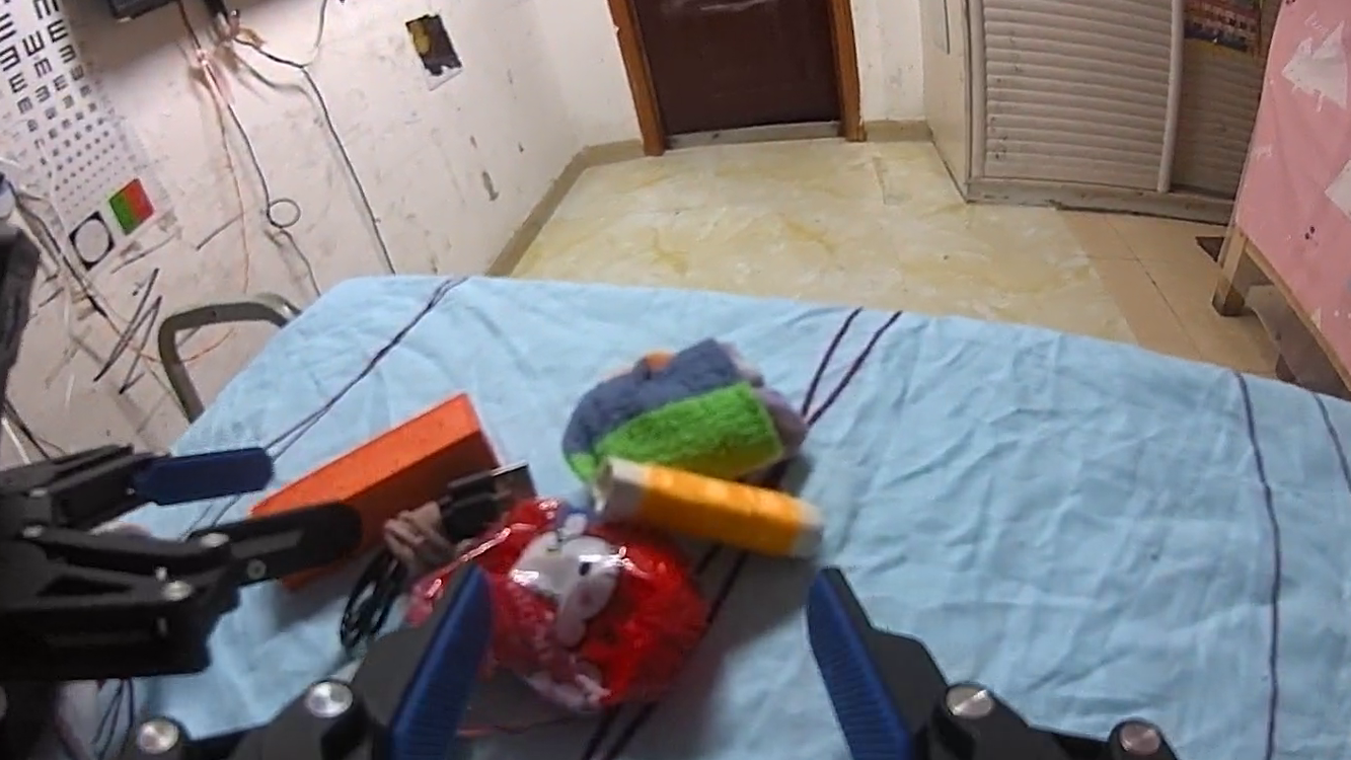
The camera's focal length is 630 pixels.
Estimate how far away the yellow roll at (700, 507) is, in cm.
15.4
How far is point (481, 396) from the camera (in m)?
0.239
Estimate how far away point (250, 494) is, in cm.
21.7
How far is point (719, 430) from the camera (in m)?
0.162
